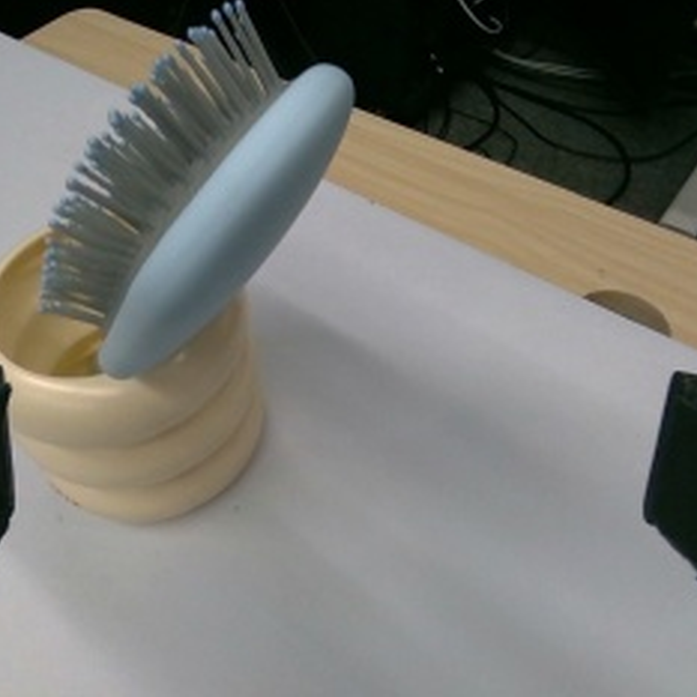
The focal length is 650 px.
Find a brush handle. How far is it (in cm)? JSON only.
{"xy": [216, 243], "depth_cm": 12.0}
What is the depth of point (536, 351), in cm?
31.3
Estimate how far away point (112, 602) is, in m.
0.261
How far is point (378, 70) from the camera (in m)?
1.412
